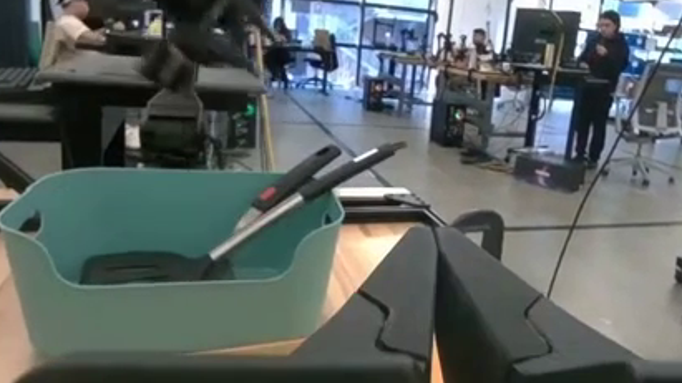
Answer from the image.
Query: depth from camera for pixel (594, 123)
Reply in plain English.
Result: Somewhere near 4.28 m.
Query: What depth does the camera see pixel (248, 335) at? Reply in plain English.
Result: Pixel (248, 335) sits about 0.47 m away.
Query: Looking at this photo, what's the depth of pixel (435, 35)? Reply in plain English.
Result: Somewhere near 5.63 m.
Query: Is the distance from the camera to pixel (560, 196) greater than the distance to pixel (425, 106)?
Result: no
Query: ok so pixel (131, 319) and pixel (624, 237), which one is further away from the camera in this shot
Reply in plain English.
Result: Pixel (624, 237) is further.
